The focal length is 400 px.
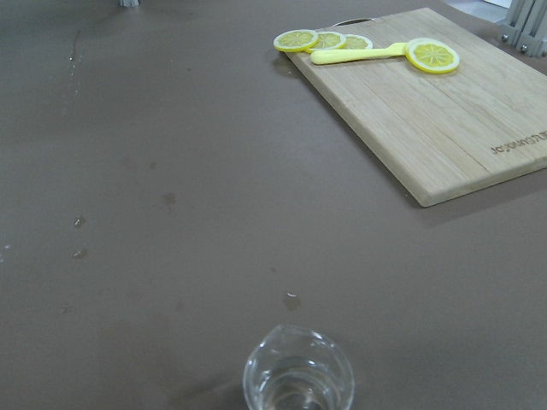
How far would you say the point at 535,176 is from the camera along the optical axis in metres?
0.356

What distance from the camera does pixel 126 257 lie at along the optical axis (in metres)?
0.307

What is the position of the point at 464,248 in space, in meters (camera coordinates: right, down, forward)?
(0.146, 0.035, 0.303)

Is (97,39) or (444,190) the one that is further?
(97,39)

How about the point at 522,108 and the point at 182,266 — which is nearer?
the point at 182,266

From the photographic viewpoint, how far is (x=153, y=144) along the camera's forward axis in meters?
0.406

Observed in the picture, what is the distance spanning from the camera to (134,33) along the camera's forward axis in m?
0.598

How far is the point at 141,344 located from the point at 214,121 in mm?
252

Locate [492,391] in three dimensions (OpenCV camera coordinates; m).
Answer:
(0.128, 0.110, 0.231)

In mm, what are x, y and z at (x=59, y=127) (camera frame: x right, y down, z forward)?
(-235, -83, 431)

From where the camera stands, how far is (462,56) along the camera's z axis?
47.9cm

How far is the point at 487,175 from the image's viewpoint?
334mm

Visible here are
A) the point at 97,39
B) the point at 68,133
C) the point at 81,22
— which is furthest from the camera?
the point at 81,22

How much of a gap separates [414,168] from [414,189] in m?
0.020

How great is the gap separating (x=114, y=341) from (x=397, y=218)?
23.0cm

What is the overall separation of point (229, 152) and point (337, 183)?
0.112 m

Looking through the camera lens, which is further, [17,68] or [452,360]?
[17,68]

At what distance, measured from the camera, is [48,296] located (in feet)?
0.930

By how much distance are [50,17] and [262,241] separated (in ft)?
1.973

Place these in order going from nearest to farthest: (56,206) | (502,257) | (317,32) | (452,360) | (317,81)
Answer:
(452,360)
(502,257)
(56,206)
(317,81)
(317,32)

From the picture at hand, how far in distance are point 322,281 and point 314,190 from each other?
94 millimetres

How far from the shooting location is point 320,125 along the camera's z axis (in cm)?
42.0

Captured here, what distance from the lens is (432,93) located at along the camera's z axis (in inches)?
16.72
